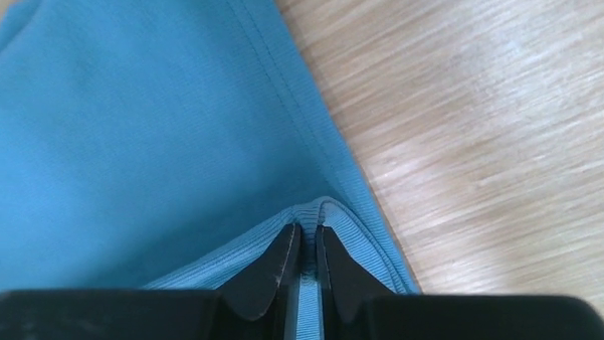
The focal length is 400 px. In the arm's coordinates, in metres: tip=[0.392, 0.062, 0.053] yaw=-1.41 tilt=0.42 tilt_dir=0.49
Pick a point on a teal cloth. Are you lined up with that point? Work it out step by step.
Teal cloth: pixel (164, 130)
Spot straight below the gripper: (311, 215)
Error right in the picture ≈ -0.073 m
Error up in the picture ≈ 0.023 m
Picture right, in the arm's axes = (cos(yaw), sin(yaw)) = (cos(-1.41), sin(-1.41)) = (0.160, -0.987)
Picture up, in the arm's axes = (-sin(yaw), cos(yaw)) = (0.987, 0.160)
Move = error right · picture right + error up · picture up = -0.073 · (0.160, -0.987) + 0.023 · (0.987, 0.160) = (0.011, 0.076) m
Goal = tip + move = (0.392, 0.062) + (0.011, 0.076) = (0.403, 0.138) m
Distance to move = √(0.011² + 0.076²) = 0.077 m
Lined up (within 0.02 m)? 0.077 ≥ 0.02, so no
